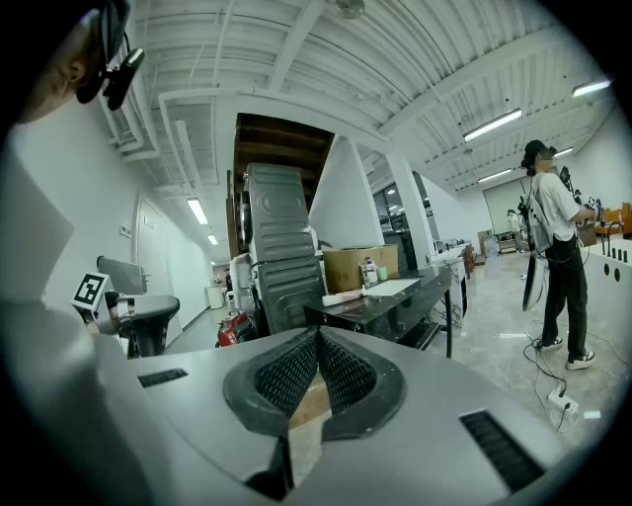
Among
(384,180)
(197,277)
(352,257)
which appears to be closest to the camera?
(352,257)

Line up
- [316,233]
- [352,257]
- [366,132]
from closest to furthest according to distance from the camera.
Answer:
[352,257]
[366,132]
[316,233]

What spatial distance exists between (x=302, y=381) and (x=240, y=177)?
2.182 meters

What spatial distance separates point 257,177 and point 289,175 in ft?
0.968

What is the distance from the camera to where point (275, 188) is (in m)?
1.137

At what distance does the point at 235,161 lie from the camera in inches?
57.72

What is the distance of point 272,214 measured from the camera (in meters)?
1.095

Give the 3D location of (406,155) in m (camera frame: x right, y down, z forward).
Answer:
(1.813, -2.031, 2.498)

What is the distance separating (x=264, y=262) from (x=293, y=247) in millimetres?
255

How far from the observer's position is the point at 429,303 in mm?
663

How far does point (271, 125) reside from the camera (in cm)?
141.9

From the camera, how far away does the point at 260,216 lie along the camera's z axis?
104.9cm

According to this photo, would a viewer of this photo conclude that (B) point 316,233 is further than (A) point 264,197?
Yes

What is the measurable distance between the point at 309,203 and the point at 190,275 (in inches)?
133.13

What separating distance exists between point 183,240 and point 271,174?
10.780ft

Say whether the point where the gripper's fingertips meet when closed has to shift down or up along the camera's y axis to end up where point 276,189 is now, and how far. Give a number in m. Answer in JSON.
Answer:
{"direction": "up", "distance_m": 0.581}

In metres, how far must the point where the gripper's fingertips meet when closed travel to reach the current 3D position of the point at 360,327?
0.407

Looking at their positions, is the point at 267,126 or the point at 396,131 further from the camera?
the point at 396,131

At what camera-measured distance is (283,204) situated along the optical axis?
1158 millimetres

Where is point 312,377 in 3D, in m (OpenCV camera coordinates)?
(-0.005, 0.093, 0.093)

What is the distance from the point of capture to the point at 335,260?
53.69 inches

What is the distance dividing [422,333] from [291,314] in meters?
1.040

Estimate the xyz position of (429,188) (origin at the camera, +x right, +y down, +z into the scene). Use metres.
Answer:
(4.659, -2.763, 5.156)

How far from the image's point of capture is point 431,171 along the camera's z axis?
3.093m

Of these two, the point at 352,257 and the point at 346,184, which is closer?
the point at 352,257

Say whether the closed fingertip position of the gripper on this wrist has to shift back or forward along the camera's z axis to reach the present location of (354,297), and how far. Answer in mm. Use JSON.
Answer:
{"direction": "forward", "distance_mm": 622}

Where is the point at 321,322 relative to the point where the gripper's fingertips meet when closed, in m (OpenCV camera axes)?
(0.019, 0.280, 0.572)
